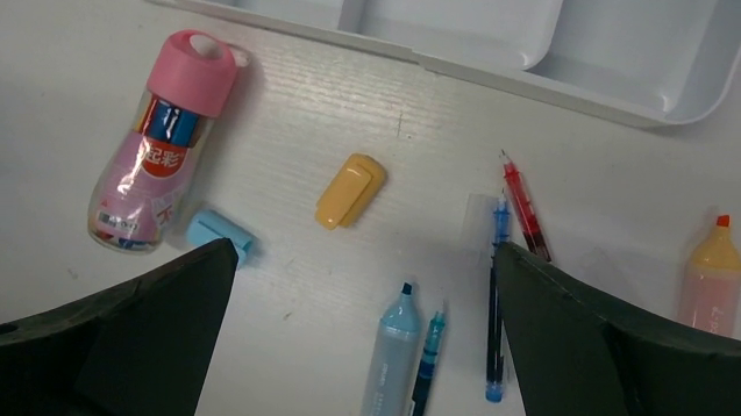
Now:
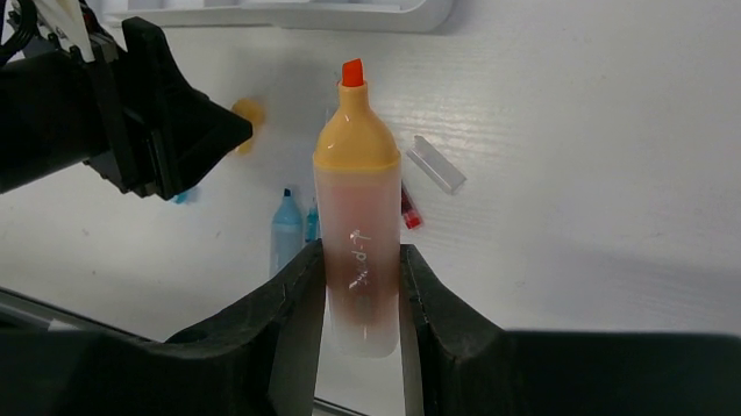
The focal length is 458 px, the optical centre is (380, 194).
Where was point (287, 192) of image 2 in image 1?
[408, 288]
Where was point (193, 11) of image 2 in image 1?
[314, 26]
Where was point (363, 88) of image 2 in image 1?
moved
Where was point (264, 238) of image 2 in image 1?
[357, 335]
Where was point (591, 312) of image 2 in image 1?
out of view
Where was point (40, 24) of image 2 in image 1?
moved
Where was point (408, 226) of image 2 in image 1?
hidden
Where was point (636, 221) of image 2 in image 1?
out of view
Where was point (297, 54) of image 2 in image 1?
[444, 109]
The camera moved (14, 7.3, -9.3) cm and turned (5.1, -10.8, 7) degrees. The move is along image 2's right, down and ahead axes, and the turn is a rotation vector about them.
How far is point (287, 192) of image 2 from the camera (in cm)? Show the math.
Match in image 1: (408, 288)
Lens distortion: small
With the camera's turn undone = (408, 288) rotated by (-5.1, 10.8, -7) degrees = (513, 325)
Shift in x = 513 − 287 = 226 px
Pixels from centre = 513 − 380 = 133 px
Depth = (focal length × move right − pixels from centre × move ahead) ÷ shift = (458 × 14 − 133 × (-9.3)) ÷ 226 = (6412 − (-1236.9)) ÷ 226 = 7648.9 ÷ 226 = 33.8 cm
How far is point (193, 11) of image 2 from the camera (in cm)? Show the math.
Match in image 1: (314, 26)
Lens distortion: small
With the camera's turn undone = (314, 26) rotated by (-5.1, 10.8, -7) degrees = (385, 76)
Shift in x = 385 − 193 = 192 px
Pixels from centre = 385 − 380 = 5 px
Depth = (focal length × move right − pixels from centre × move ahead) ÷ shift = (458 × 14 − 5 × (-9.3)) ÷ 192 = (6412 − (-46.5)) ÷ 192 = 6458.5 ÷ 192 = 33.6 cm
